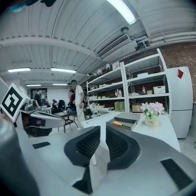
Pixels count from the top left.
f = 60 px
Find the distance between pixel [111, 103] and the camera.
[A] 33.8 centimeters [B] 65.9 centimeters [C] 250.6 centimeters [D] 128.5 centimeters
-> [C]
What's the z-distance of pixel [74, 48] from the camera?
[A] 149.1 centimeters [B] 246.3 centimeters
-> [A]
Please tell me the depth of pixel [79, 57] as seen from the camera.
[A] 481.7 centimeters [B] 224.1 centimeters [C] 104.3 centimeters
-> [B]
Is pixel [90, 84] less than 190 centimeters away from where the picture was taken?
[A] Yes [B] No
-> [B]
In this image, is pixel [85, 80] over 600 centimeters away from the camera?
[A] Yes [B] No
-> [B]
